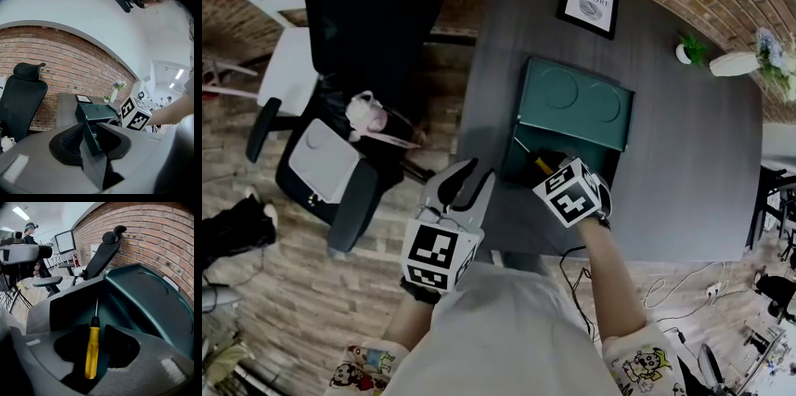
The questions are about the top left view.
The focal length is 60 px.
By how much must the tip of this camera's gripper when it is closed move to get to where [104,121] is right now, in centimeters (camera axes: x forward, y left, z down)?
(17.5, -4.8, 7.8)

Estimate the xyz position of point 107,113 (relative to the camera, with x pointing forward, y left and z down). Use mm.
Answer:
(328, -64, 94)

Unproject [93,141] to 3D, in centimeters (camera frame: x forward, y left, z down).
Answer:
(14.8, 0.8, 13.5)

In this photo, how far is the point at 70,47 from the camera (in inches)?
17.47

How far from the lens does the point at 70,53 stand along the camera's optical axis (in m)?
0.478

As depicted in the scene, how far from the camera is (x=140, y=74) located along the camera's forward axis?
122.5 centimetres

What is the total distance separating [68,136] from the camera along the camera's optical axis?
0.066 meters

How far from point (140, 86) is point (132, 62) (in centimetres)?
75.5

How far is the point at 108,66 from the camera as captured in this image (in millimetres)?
806

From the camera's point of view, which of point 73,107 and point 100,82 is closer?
point 73,107

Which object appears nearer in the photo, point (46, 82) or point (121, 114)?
point (121, 114)

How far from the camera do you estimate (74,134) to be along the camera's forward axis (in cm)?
8.1

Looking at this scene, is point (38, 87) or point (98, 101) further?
point (98, 101)

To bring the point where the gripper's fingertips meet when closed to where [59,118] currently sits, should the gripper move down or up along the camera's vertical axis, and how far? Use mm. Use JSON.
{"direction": "down", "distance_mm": 59}

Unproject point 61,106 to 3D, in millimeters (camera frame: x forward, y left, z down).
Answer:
(336, 239, 67)

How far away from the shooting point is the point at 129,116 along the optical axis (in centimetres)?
13.5

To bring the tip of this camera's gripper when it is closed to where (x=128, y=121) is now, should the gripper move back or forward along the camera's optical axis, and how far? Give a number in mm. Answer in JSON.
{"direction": "forward", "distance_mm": 21}

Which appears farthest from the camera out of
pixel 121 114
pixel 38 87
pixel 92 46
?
pixel 92 46

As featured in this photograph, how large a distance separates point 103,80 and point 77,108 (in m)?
0.664

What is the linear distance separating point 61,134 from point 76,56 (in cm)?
69.9

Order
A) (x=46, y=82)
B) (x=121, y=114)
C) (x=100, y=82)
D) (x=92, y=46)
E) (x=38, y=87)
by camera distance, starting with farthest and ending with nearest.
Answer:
(x=100, y=82) > (x=92, y=46) > (x=46, y=82) > (x=38, y=87) > (x=121, y=114)

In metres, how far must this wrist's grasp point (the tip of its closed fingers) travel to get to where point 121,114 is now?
0.105

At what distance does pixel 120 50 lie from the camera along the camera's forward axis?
0.652 m

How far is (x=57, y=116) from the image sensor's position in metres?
0.242

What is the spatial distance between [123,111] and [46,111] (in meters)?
0.795

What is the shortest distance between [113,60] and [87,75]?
1.670 feet

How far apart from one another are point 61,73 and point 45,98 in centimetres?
33.9
